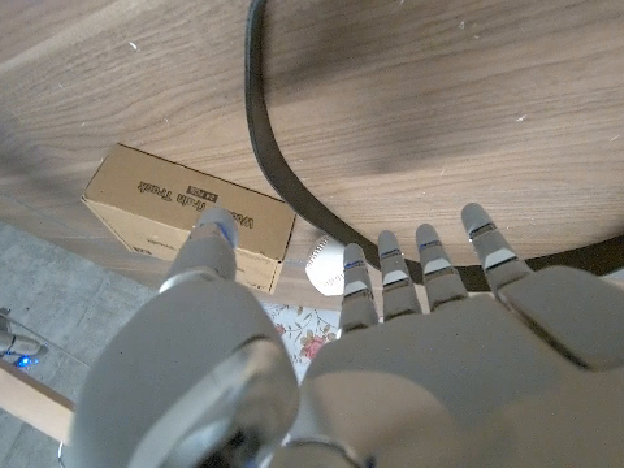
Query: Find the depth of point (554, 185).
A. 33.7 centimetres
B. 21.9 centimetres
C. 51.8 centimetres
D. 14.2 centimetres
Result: B. 21.9 centimetres
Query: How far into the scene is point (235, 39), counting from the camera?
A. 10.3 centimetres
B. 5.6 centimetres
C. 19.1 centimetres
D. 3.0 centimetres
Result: C. 19.1 centimetres
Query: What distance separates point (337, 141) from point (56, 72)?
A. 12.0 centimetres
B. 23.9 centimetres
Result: B. 23.9 centimetres
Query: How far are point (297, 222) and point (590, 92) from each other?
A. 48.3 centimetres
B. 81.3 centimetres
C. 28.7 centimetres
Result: C. 28.7 centimetres
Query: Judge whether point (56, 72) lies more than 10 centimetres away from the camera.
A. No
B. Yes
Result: B. Yes
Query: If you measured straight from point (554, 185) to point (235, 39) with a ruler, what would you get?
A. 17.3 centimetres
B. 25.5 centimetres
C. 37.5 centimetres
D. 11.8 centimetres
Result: B. 25.5 centimetres
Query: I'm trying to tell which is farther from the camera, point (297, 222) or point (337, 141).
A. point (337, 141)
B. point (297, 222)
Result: B. point (297, 222)
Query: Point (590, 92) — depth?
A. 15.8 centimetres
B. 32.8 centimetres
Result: A. 15.8 centimetres
